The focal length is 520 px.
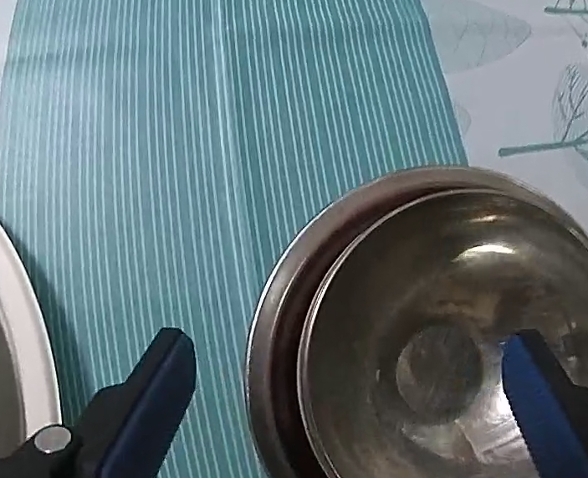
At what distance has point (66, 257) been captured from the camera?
205 mm

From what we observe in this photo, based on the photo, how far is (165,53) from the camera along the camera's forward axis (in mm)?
233

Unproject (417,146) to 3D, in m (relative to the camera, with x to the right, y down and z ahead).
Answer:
(0.058, -0.043, 0.235)

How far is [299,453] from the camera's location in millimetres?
147

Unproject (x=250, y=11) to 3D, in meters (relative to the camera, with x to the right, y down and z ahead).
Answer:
(-0.024, -0.114, 0.243)

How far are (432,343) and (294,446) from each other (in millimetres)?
57

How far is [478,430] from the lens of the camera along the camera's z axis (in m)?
0.158

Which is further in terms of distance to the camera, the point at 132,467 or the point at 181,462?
the point at 181,462

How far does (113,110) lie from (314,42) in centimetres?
10.4

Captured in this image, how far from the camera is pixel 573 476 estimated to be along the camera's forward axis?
0.236 feet

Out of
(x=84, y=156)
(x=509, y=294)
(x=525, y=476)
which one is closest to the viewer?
(x=525, y=476)

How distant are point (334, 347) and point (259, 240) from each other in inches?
2.99

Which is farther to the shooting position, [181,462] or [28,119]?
[28,119]

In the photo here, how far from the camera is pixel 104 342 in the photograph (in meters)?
0.199

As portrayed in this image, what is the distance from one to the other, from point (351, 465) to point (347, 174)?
0.422ft

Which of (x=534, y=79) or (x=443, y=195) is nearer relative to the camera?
(x=443, y=195)

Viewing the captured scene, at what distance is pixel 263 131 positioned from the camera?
0.229 m

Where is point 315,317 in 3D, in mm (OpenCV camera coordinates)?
(6, 23, 149)

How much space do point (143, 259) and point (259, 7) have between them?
0.453ft

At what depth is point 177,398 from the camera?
10.9 cm

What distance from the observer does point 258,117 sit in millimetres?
230

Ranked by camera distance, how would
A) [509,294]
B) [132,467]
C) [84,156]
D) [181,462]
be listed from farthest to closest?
[84,156]
[181,462]
[509,294]
[132,467]

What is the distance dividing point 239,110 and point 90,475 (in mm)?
183
